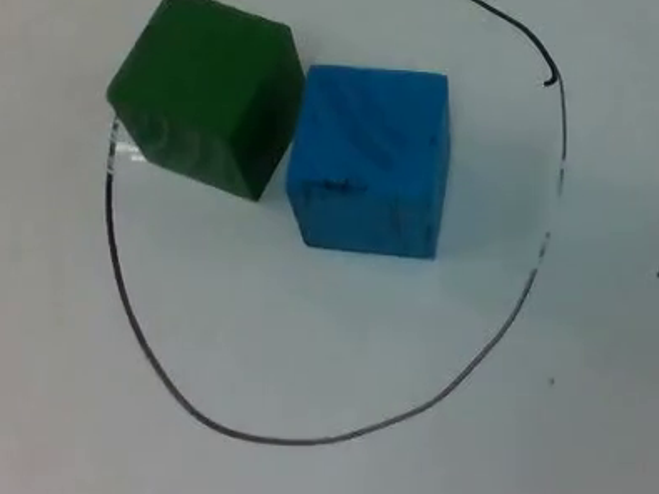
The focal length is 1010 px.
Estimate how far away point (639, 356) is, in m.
0.349
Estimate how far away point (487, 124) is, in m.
0.391
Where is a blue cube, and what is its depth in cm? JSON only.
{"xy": [367, 166], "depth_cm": 32.7}
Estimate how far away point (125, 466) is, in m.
0.341
